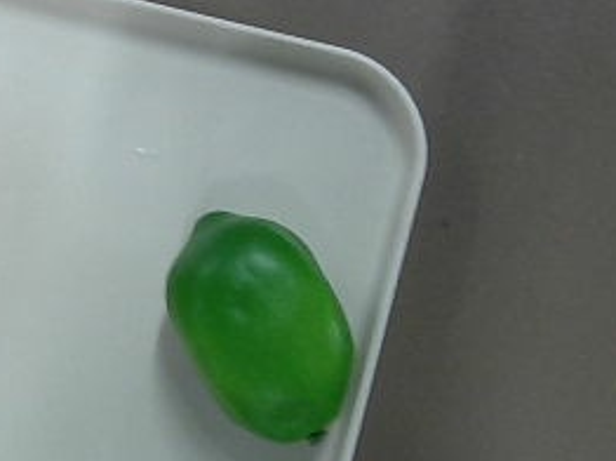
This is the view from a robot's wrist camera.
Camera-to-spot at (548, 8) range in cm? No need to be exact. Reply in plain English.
The camera's distance to the spot at (548, 8) comes out to 36 cm.
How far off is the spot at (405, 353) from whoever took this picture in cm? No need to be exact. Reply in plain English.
The camera is separated from the spot at (405, 353) by 36 cm.
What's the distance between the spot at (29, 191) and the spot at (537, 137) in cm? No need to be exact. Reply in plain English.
The spot at (537, 137) lies at a distance from the spot at (29, 191) of about 17 cm.
